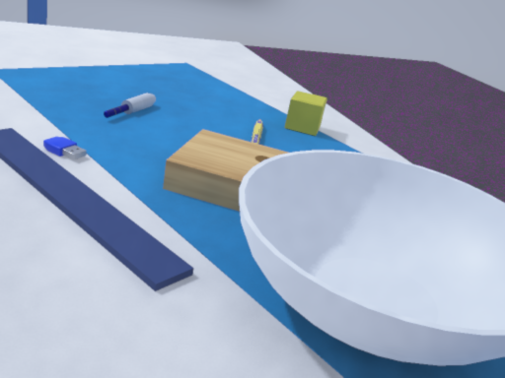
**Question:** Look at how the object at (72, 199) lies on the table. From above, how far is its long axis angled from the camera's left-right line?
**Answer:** 43 degrees

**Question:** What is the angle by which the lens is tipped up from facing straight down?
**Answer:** 64 degrees

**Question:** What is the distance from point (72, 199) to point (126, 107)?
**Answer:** 168mm

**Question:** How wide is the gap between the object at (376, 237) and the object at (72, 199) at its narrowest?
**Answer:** 36mm

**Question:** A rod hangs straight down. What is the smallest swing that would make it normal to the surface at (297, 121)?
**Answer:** 90 degrees

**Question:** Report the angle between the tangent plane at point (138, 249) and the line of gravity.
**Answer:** 90 degrees

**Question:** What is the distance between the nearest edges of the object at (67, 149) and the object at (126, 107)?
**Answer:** 61mm

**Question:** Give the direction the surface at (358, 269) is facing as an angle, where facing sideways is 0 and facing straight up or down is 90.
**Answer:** 90 degrees

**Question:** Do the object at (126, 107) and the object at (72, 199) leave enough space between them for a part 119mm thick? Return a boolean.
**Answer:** False

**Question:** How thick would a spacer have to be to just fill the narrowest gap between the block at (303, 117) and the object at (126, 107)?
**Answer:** 127mm

